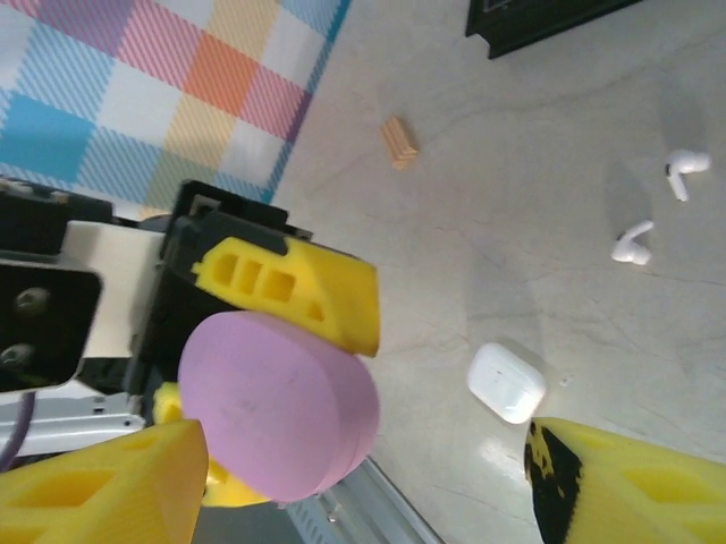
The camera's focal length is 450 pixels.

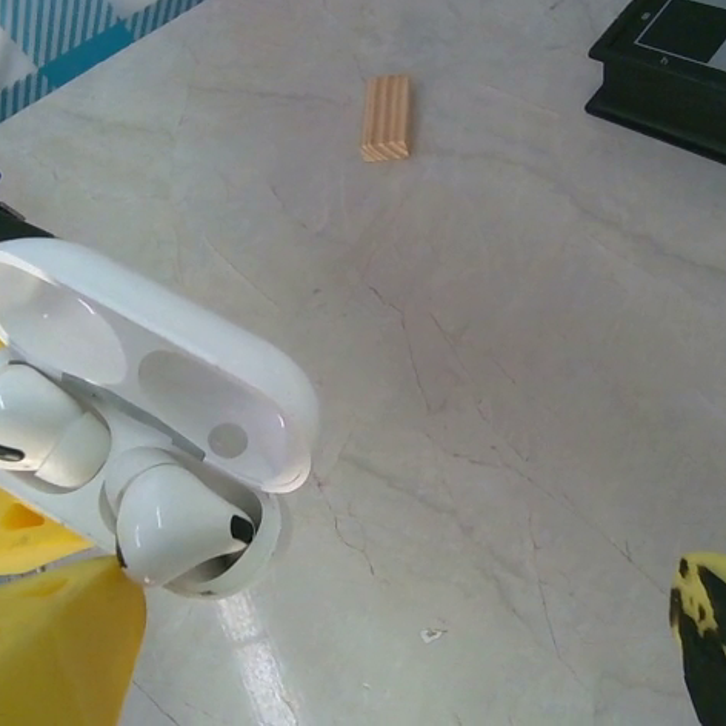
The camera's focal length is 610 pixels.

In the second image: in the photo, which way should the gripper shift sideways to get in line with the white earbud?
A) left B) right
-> A) left
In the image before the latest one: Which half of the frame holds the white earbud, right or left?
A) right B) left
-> A) right
